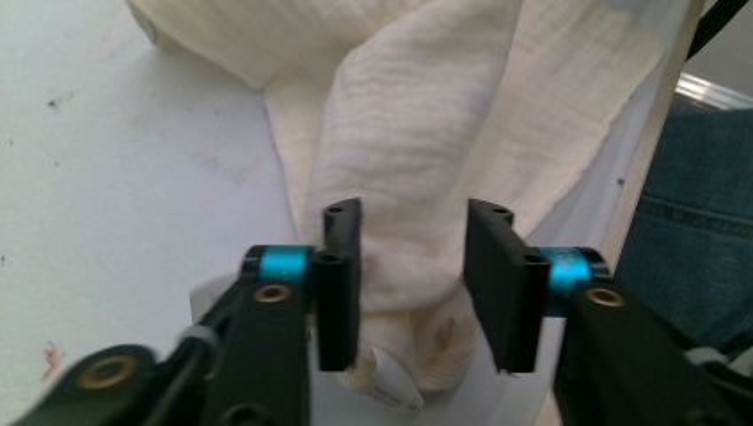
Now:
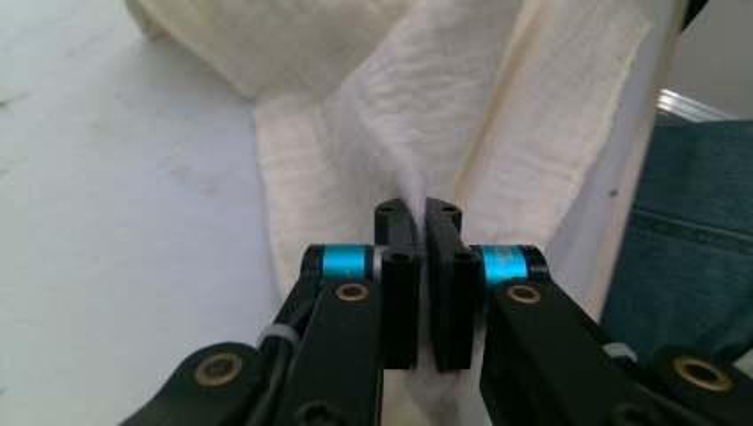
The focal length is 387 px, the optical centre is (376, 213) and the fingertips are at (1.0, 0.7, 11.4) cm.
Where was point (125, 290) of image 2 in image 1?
[163, 269]
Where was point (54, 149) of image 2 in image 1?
[99, 143]
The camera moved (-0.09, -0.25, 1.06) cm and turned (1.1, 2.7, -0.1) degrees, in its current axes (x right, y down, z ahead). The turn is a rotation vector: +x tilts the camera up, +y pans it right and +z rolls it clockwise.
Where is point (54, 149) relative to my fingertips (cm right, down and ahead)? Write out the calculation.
Same point in image 1: (99, 143)
Lens distortion: small
Without the rotation = (99, 143) rotated by (-1.1, -2.7, 0.1) degrees = (72, 148)
Parallax in x = 72 - 54 = 18 px
Pixels from centre = 72 - 376 = -304 px
Depth = (focal length * move right - pixels from centre * move ahead) / parallax = (387 * (-0.09) - (-304) * 1.06) / 18 = (-34.83 - (-322.24)) / 18 = 287.41 / 18 = 16.0 cm
Right of the camera ≈ -13.5 cm
Down from the camera ≈ -2.6 cm
Offset = (right, down, depth) - fingertips = (-13.5, -2.6, 16.0) - (1.0, 0.7, 11.4) = (-14.5, -3.3, 4.6) cm
Is that point where the fingertips would close? no
